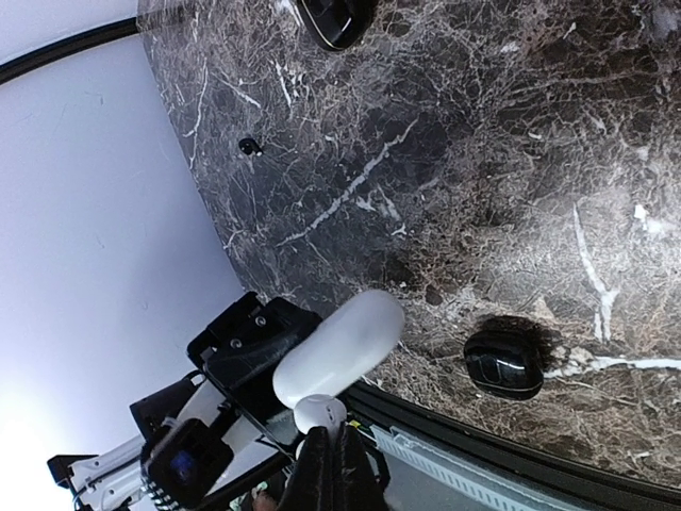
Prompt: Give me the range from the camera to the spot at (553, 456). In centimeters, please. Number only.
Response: 20.2

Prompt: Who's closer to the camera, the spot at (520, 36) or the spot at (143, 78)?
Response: spot at (520, 36)

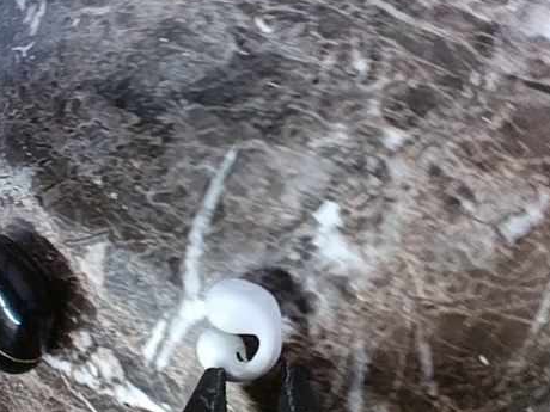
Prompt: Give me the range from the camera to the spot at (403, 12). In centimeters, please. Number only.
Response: 9.6

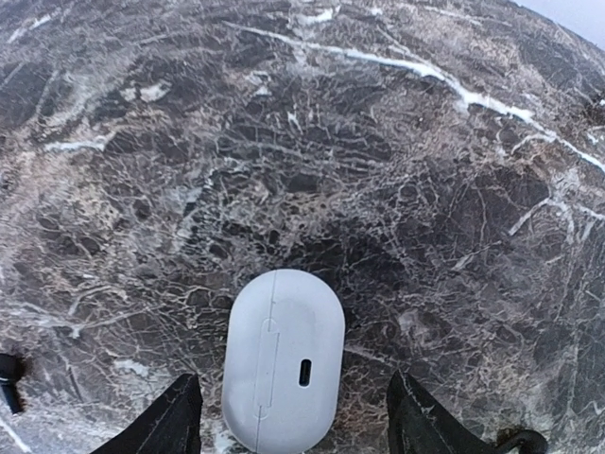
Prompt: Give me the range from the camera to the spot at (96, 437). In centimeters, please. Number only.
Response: 10.2

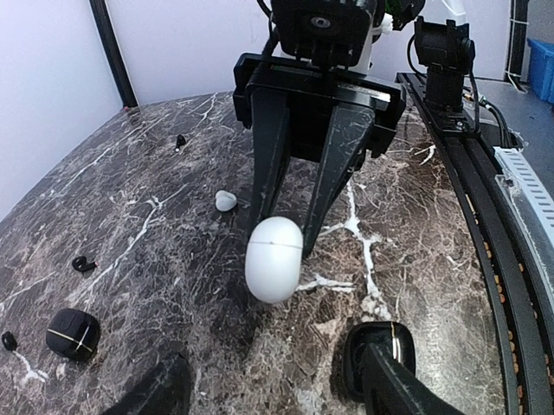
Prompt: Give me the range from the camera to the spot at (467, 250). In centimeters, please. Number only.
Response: 21.4

